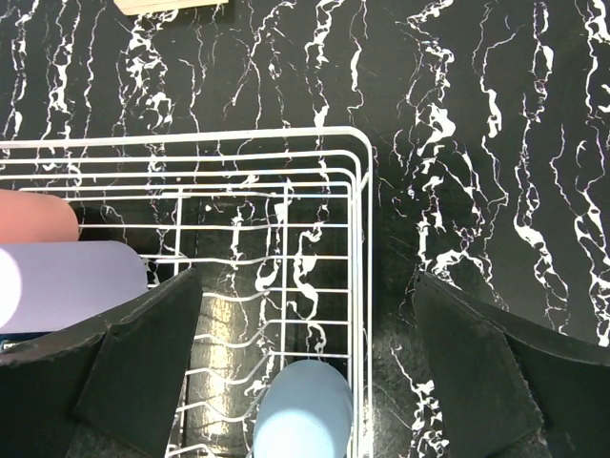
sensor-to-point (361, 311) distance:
14 inches
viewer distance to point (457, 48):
16 inches
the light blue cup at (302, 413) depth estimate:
9 inches
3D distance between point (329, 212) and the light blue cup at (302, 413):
8 inches
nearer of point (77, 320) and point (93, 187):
point (77, 320)
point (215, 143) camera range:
16 inches
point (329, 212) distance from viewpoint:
15 inches
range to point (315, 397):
10 inches
